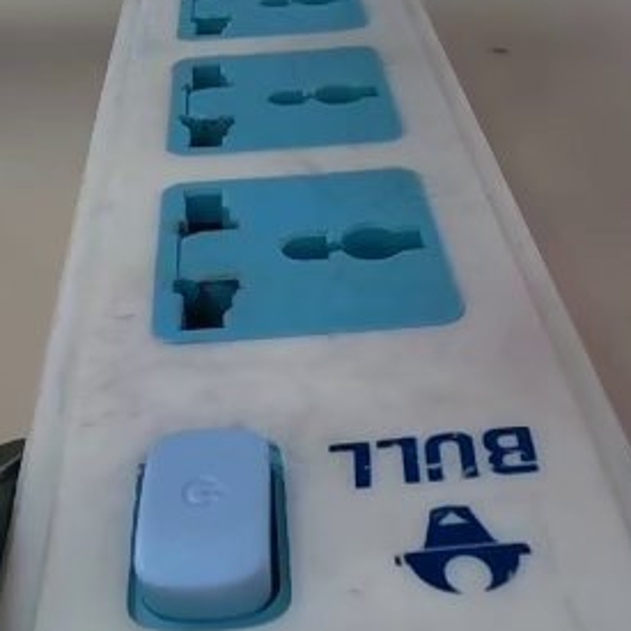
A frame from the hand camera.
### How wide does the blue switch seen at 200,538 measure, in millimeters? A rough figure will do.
About 10 mm across.

